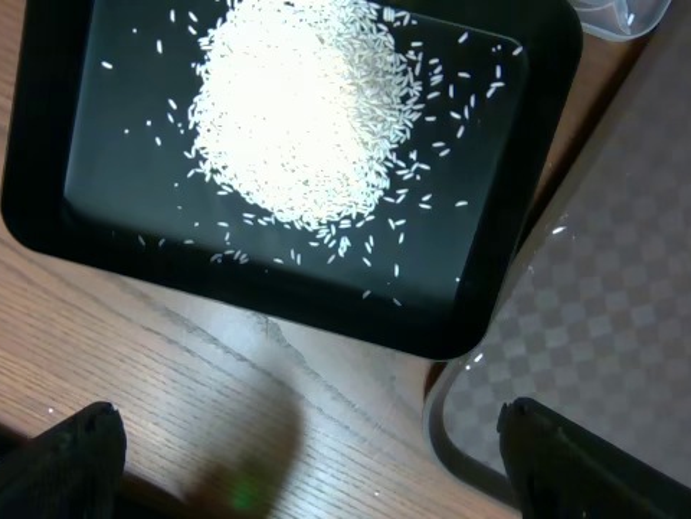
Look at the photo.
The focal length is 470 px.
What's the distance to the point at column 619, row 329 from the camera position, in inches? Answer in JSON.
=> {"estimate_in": 11.3}
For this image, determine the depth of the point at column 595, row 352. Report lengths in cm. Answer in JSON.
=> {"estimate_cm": 29.0}
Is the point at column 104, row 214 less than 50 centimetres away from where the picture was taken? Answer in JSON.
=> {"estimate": true}
